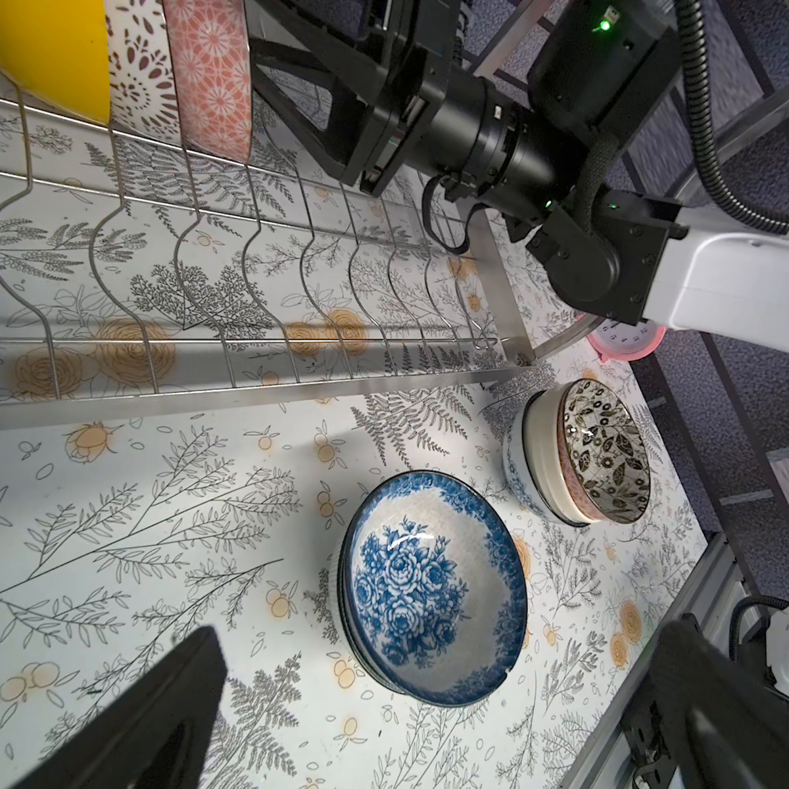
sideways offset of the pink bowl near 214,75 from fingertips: left 11.4 cm
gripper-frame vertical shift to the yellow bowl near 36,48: up 12.7 cm
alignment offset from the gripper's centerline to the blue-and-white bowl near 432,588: left 0.1 cm / down 15.3 cm
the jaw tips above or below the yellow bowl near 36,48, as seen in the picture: below
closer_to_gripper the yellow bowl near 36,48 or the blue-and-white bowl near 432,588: the blue-and-white bowl
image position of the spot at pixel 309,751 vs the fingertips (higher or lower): lower
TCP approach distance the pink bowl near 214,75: 21.2 cm
